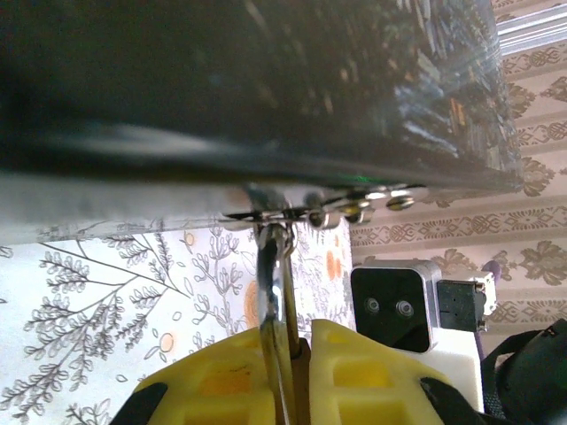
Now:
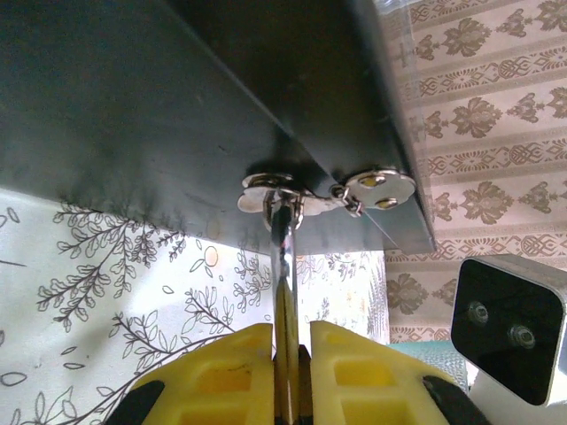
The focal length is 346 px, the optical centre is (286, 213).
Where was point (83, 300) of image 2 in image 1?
[42, 396]
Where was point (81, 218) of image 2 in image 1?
[49, 324]
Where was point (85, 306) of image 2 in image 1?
[43, 402]
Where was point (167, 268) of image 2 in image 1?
[122, 358]
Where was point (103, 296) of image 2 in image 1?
[60, 390]
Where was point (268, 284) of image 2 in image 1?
hidden
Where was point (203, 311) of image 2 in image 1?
hidden
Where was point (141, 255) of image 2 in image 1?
[99, 349]
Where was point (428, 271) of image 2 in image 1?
hidden
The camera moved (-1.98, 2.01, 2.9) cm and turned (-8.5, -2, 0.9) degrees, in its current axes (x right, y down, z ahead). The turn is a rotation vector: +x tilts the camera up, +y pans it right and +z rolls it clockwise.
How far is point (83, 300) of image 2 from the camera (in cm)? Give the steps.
Same point in image 1: (42, 396)
Lens distortion: small
With the camera's turn undone = (42, 396) rotated by (8.5, 2, -0.9) degrees = (76, 335)
Shift in y = 335 - 300 = 35 px
Pixels from centre = 335 - 213 = 122 px
Depth = (focal length · move down - pixels from centre · move ahead) / shift = (346 · 2.01 - 122 · 2.9) / 35 = (695.46 - 353.8) / 35 = 341.66 / 35 = 9.8 cm
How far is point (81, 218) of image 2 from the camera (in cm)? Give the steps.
Same point in image 1: (49, 324)
Lens distortion: small
With the camera's turn undone = (49, 324) rotated by (8.5, 2, -0.9) degrees = (76, 271)
Shift in y = 271 - 218 = 53 px
Pixels from centre = 271 - 213 = 58 px
Depth = (focal length · move down - pixels from centre · move ahead) / shift = (346 · 2.01 - 58 · 2.9) / 53 = (695.46 - 168.2) / 53 = 527.26 / 53 = 9.9 cm
